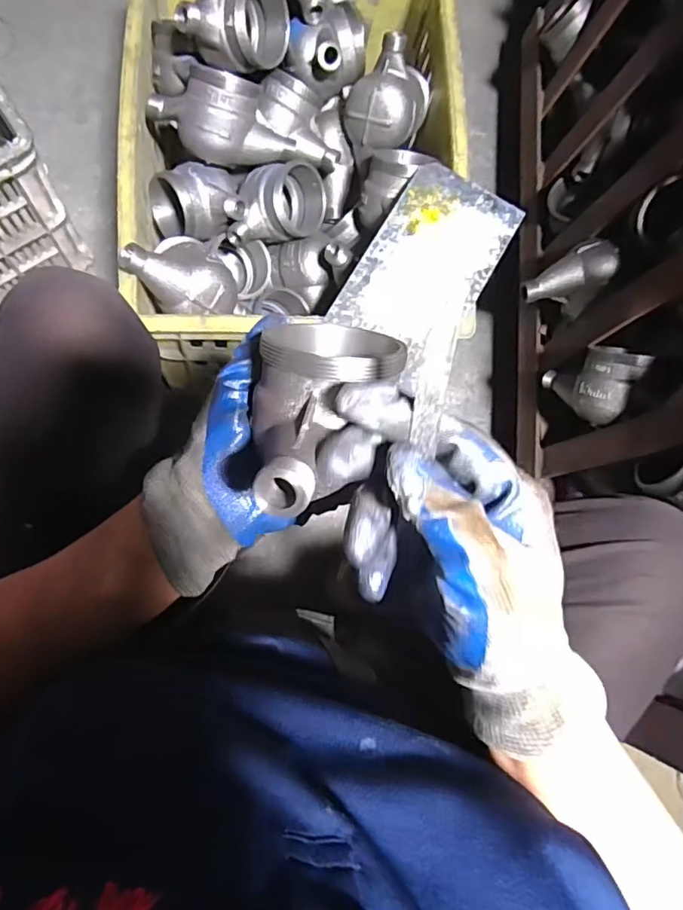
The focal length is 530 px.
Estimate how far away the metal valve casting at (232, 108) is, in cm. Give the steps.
Endpoints: (203, 65), (326, 172)
Actual size ≈ 17.9 cm
Size in the image = √((326 - 203)² + (172 - 65)²) = 163 px
Distance from the camera = focal length × actual size / size in the image = 530 × 17.9 / 163 = 58.2 cm
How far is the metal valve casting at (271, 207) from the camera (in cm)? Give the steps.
Endpoints: (236, 203), (326, 203)
Actual size ≈ 10.5 cm
Size in the image = 326 - 236 = 90 px
Distance from the camera = focal length × actual size / size in the image = 530 × 10.5 / 90 = 61.8 cm
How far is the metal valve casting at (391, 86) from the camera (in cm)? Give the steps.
Endpoints: (397, 32), (361, 156)
Actual size ≈ 14.6 cm
Size in the image = √((397 - 361)² + (156 - 32)²) = 129 px
Distance from the camera = focal length × actual size / size in the image = 530 × 14.6 / 129 = 60.0 cm
